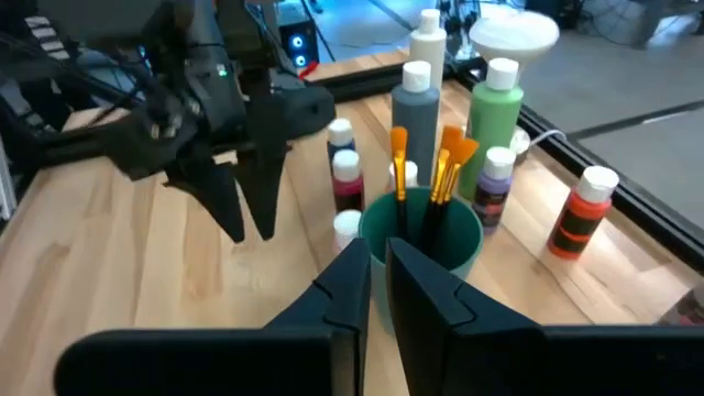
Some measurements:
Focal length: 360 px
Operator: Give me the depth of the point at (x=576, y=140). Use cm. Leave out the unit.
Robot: 186
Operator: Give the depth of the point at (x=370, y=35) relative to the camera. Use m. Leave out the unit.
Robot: 3.02
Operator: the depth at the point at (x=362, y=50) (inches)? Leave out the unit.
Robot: 111
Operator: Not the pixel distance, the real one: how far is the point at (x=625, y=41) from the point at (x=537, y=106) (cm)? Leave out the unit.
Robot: 128
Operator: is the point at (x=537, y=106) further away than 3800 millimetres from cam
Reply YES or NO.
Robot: NO.
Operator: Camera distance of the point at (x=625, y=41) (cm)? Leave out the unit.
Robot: 268
